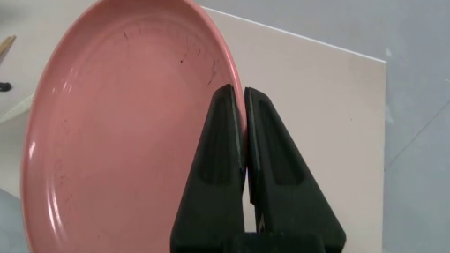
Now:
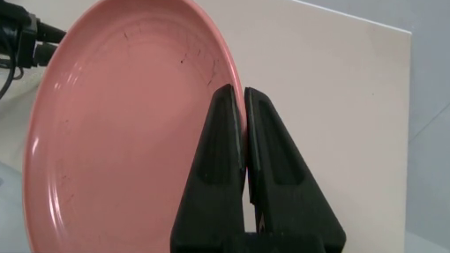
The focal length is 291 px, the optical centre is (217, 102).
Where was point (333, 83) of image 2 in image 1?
[315, 108]
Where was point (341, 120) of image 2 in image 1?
[322, 144]
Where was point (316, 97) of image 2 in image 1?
[299, 122]
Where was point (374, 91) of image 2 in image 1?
[353, 116]
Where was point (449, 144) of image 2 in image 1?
[427, 166]
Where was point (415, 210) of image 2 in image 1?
[399, 232]
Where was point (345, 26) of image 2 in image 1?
[326, 55]
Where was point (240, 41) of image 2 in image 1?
hidden
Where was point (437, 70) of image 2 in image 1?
[411, 96]
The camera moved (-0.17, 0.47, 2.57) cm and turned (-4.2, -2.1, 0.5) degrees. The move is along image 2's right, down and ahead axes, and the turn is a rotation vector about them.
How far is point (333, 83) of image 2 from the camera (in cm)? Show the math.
In image 1: (315, 108)
Lens distortion: small
With the camera's turn undone = (315, 108) rotated by (4.2, 2.1, -0.5) degrees = (327, 86)
Shift in x = 327 - 333 = -6 px, too small to triangulate
Estimated depth ≈ 54.7 cm
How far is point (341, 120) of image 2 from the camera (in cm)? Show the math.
In image 1: (322, 144)
Lens distortion: small
With the camera's turn undone = (322, 144) rotated by (4.2, 2.1, -0.5) degrees = (334, 122)
Shift in x = 334 - 341 = -7 px, too small to triangulate
Estimated depth ≈ 48.9 cm
